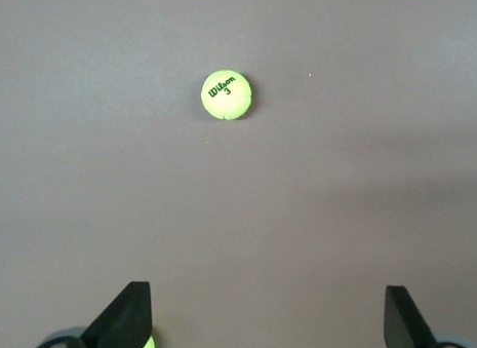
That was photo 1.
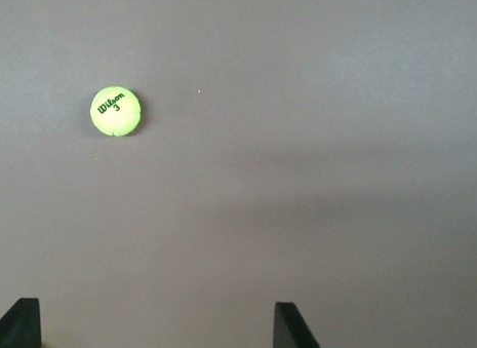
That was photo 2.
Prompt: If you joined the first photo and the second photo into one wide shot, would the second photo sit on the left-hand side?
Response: no

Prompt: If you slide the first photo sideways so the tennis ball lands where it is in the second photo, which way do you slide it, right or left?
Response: left

